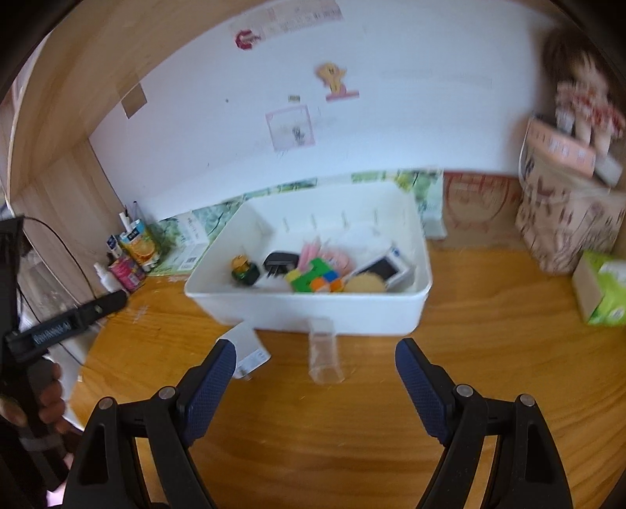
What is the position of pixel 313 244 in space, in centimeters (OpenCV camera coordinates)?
(-0.4, -5.4, 40.1)

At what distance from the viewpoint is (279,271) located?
0.395 m

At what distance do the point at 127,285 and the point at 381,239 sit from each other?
638 millimetres

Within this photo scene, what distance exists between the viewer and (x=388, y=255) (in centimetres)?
33.3

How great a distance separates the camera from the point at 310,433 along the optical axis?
0.219 metres

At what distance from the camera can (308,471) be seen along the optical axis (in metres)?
0.188

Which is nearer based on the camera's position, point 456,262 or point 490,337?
point 490,337

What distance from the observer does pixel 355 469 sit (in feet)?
0.590

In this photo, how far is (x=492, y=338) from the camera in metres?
0.231

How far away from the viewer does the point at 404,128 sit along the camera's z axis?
0.985 feet

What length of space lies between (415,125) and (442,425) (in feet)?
1.240

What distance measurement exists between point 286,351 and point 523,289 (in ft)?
1.155

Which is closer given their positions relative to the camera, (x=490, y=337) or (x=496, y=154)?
(x=490, y=337)

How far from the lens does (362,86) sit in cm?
26.6

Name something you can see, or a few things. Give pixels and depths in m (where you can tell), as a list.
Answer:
- white charger block (247, 347): 0.281 m
- doll (589, 103)
- white bin (325, 309): 0.253 m
- green tissue pack (603, 290)
- round sponge (366, 284): 0.291 m
- puzzle cube (311, 276): 0.302 m

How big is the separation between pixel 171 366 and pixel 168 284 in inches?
9.33

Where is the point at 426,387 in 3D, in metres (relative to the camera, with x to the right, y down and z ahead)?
(0.041, 0.041, 0.077)

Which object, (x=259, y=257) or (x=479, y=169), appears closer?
(x=479, y=169)
